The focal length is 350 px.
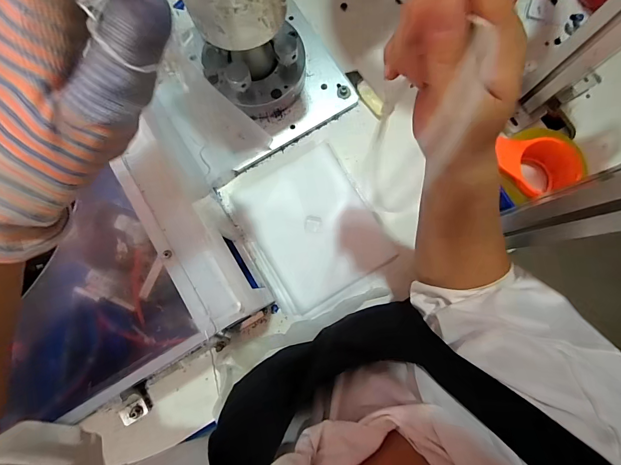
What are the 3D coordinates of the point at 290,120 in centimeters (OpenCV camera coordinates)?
(-2.9, -16.2, 50.0)

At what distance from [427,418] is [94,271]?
1.165ft

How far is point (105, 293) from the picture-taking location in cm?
37.7

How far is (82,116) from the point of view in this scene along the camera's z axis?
134 millimetres

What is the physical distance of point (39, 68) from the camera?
0.128 metres

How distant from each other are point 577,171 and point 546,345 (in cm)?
30.2

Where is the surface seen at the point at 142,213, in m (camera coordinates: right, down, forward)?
(-0.146, -0.017, 0.300)

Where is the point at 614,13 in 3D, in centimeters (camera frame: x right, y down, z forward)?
(29.8, -21.5, 33.9)

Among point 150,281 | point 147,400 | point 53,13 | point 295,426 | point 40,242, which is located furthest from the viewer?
point 147,400

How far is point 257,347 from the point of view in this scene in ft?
1.497

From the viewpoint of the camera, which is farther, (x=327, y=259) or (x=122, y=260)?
(x=327, y=259)

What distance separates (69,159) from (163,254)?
0.160 m

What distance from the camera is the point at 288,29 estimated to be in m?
0.479

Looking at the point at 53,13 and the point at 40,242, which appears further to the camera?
the point at 40,242

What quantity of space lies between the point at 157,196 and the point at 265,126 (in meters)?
0.239

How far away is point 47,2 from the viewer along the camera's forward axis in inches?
4.89

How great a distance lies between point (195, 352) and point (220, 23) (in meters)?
0.395

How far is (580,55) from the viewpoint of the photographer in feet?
1.274

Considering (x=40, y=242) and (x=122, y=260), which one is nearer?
(x=40, y=242)

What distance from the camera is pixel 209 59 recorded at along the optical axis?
0.475 meters

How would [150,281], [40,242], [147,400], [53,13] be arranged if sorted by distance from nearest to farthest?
1. [53,13]
2. [40,242]
3. [150,281]
4. [147,400]

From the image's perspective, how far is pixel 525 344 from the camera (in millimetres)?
256

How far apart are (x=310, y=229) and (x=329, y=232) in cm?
2.6
